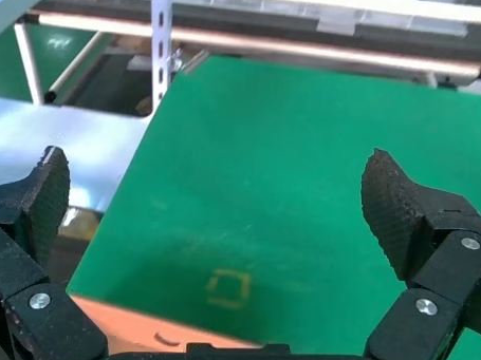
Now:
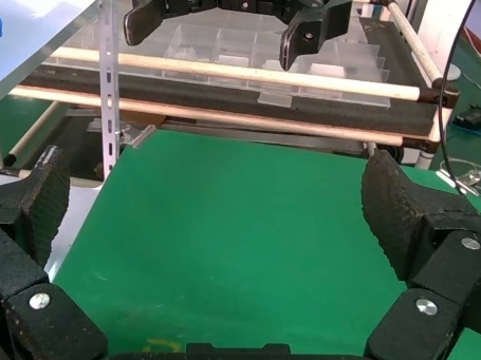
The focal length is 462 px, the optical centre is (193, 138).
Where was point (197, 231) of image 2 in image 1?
[260, 160]
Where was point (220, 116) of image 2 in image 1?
[274, 45]
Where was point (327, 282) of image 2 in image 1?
hidden
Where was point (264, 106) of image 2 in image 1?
[324, 34]
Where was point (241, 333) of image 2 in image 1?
[315, 266]
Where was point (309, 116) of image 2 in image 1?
[374, 44]
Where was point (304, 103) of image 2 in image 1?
[369, 31]
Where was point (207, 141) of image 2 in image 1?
[266, 68]
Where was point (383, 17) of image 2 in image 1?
out of view
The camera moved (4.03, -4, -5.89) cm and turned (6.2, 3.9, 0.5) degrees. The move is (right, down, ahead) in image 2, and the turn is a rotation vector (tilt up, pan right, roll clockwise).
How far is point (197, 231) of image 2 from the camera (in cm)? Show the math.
Match in image 1: (260, 160)
Lens distortion: small
With the camera's turn undone = (260, 160) rotated by (-6.2, -3.9, -0.5) degrees = (229, 210)
Disparity in x = 229 - 197 = 32 px
Pixels from centre = 229 - 193 = 36 px
Depth = (focal length · move right - pixels from centre · move ahead) / disparity = (462 · 4.03 - 36 · (-5.89)) / 32 = (1861.86 - (-212.04)) / 32 = 2073.9 / 32 = 64.8 cm
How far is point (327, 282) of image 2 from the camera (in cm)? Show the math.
Match in image 1: hidden, so can't triangulate
Depth ≈ 59.1 cm
